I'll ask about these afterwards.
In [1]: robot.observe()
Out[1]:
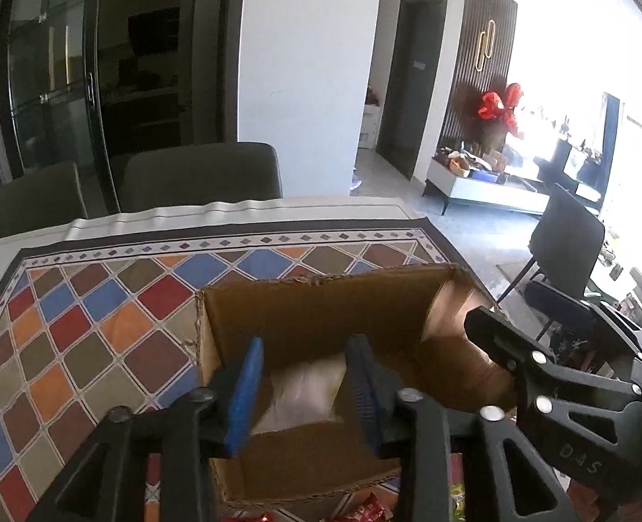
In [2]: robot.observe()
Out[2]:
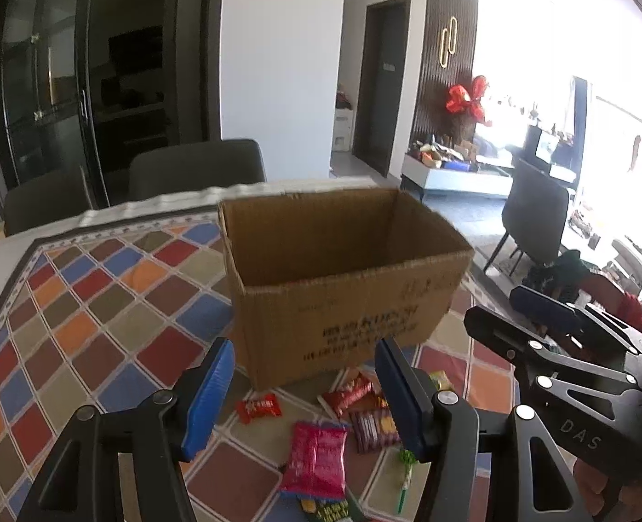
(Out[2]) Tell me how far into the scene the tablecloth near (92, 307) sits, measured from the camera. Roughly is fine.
13 inches

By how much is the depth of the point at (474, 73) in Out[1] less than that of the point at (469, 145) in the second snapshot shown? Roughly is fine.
22 inches

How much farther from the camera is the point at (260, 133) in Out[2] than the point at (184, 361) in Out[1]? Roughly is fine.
40 inches

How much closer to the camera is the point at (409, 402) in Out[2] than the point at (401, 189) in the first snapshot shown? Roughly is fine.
99 inches

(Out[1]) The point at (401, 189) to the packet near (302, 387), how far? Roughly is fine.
101 inches

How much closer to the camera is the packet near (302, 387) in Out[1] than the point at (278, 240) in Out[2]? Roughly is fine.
2 inches

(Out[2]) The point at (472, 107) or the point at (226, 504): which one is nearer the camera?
The point at (226, 504)

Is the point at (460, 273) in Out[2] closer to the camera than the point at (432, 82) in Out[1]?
Yes

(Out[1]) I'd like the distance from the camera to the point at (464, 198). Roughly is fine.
86 inches

